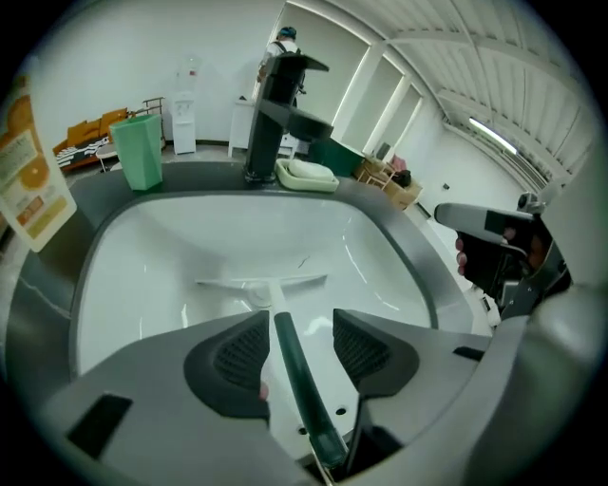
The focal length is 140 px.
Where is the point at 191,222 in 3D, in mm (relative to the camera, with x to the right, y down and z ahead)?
(-166, -27, 185)

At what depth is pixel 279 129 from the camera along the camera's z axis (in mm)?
176

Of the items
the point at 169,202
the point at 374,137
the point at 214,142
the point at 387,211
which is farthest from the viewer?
the point at 374,137

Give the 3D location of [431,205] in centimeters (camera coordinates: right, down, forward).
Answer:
(428.5, -115.4, 374.5)

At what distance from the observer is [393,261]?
26.5 cm

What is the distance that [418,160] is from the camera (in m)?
3.67

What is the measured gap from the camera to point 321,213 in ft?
0.94

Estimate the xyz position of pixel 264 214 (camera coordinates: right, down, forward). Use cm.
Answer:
(-6.2, -4.4, 23.4)

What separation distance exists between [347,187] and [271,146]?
0.22 m

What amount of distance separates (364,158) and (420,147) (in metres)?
2.70

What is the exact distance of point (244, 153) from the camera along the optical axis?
2.06 metres

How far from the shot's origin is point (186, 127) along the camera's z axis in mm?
1351

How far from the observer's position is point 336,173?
2.67 m

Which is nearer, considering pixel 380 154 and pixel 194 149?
pixel 194 149

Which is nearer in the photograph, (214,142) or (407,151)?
(214,142)

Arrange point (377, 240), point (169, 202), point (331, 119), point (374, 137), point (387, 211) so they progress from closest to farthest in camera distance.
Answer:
point (169, 202) < point (377, 240) < point (387, 211) < point (331, 119) < point (374, 137)

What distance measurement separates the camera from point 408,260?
0.25 m

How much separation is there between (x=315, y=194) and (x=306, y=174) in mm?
41

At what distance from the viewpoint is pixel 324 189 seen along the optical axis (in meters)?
0.28

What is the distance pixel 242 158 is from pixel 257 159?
7.365 ft

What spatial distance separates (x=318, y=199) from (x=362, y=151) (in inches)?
153.44

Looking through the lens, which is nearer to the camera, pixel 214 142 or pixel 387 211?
pixel 387 211

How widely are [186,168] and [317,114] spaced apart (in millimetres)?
3078
